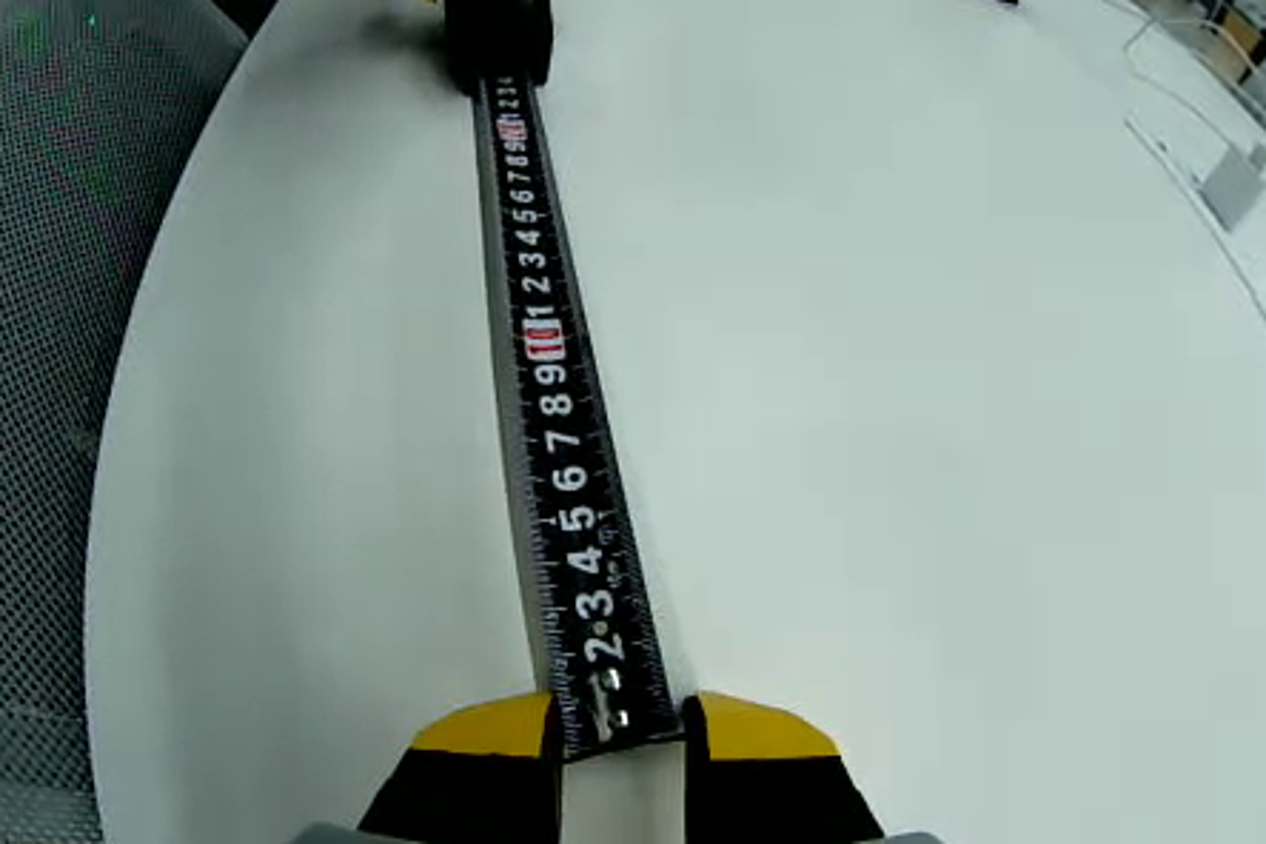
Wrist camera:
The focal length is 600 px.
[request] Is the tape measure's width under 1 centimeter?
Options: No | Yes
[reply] No
